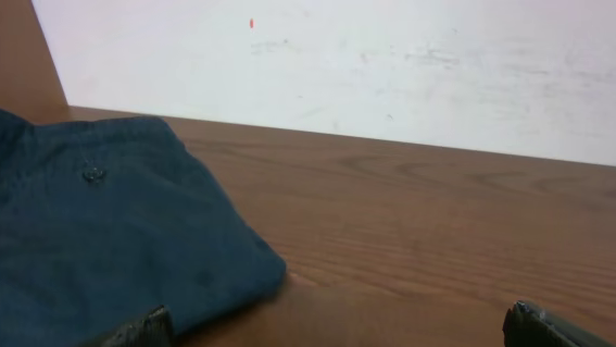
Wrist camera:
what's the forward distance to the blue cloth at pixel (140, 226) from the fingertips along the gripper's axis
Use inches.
5.7 inches
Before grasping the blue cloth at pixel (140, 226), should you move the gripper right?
no
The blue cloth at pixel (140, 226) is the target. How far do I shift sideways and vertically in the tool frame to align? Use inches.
left by 5.6 inches, then down by 2.3 inches
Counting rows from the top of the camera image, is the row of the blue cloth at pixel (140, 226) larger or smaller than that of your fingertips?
smaller
